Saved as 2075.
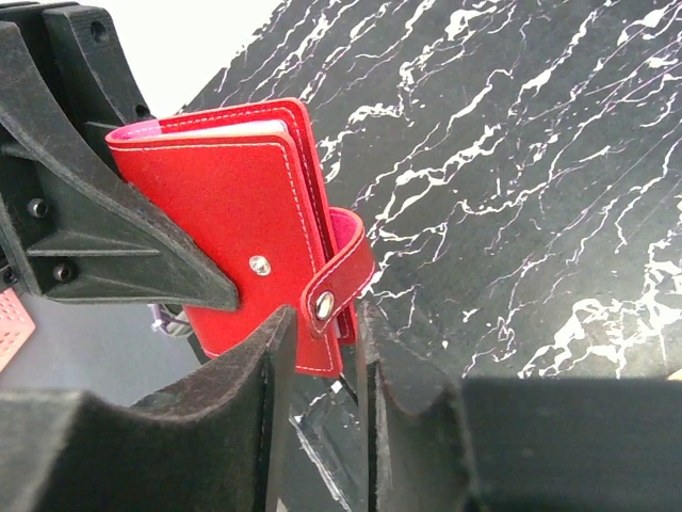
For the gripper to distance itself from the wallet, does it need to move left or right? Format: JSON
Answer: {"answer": "right"}
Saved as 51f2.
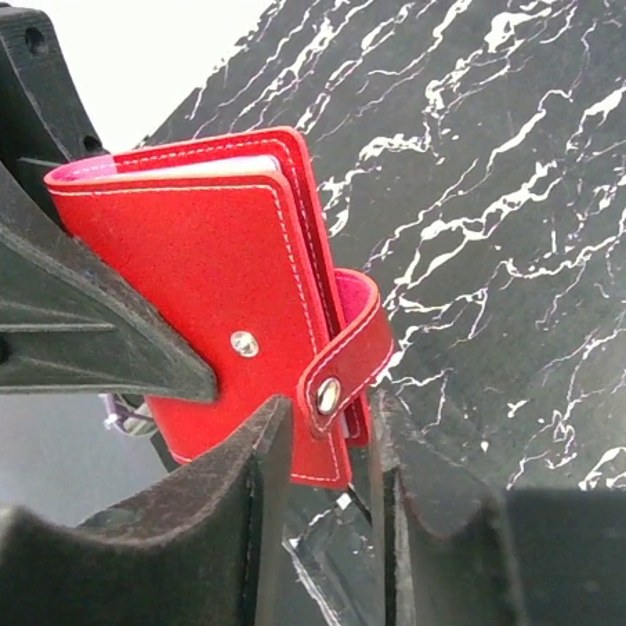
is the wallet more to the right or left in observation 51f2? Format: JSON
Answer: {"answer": "left"}
